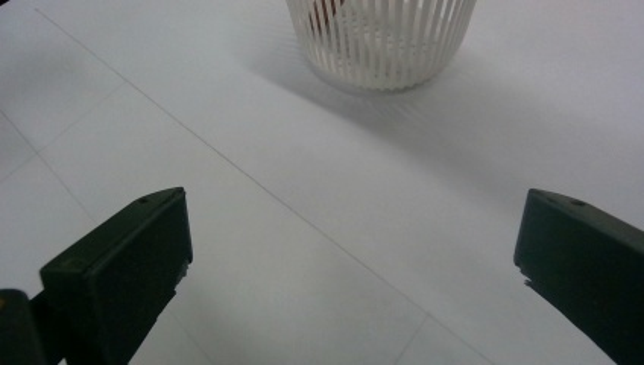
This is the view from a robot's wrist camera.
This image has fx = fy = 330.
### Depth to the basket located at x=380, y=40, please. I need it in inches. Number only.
7.8

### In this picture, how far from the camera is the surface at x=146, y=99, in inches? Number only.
10.9

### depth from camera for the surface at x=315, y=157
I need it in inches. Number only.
8.9

